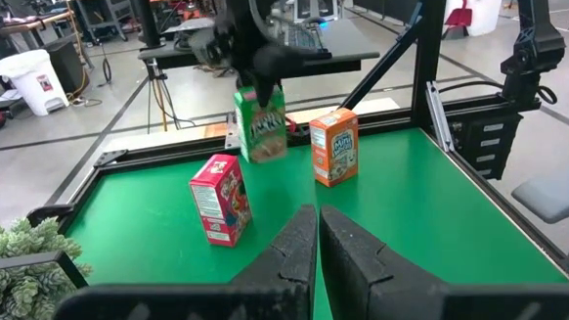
Taking the spot at pixel column 532, row 118 as the closer one, how much farther is the spot at pixel column 65, row 11, in cm? Number only.
Answer:
213.9
distance from camera to the spot at pixel column 241, row 53, in cm? Number only.
Answer:
44.2
How much deeper does the spot at pixel column 18, row 26 sit in the image than the spot at pixel column 430, row 254, in cm? Number only.
Answer:
317.8
